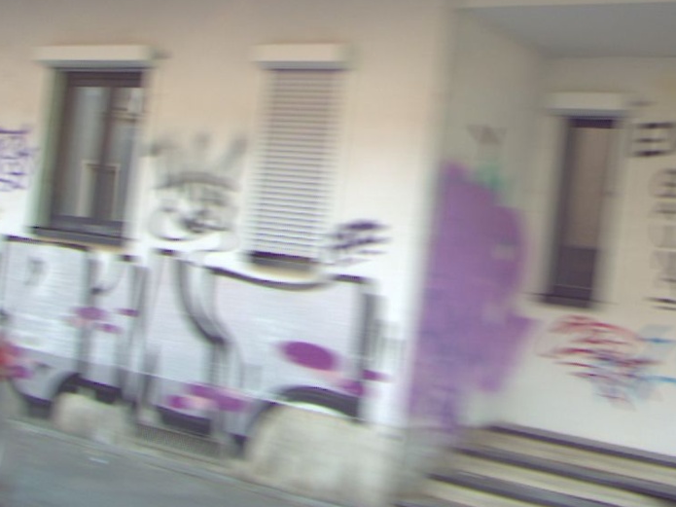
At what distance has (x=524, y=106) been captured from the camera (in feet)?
21.9

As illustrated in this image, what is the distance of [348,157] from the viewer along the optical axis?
6.38 metres

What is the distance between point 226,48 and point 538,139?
2321 mm

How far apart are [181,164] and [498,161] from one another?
7.62 feet

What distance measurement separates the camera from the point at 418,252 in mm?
6045

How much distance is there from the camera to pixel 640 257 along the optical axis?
21.2 feet

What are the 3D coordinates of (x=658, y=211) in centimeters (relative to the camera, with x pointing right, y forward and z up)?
(219, 642, 27)

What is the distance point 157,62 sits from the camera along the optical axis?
24.0 feet

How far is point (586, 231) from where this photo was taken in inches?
418

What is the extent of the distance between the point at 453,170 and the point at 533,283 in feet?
3.80

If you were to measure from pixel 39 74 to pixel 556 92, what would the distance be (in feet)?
13.7

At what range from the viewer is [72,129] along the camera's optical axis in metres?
8.04

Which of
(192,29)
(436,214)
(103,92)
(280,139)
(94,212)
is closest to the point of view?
(436,214)

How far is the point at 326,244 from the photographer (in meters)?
6.38

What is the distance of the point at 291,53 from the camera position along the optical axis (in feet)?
21.4

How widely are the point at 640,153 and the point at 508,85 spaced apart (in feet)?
3.33

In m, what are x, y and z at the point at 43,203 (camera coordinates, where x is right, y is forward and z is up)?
(-2.37, 8.01, 0.38)

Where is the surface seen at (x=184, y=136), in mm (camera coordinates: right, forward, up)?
(-1108, 7169, 816)

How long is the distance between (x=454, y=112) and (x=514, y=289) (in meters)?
1.38

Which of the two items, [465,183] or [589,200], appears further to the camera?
[589,200]

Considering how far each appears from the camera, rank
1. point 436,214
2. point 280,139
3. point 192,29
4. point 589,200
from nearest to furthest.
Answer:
point 436,214
point 280,139
point 192,29
point 589,200

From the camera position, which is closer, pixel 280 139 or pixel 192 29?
pixel 280 139

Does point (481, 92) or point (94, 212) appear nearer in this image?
point (481, 92)
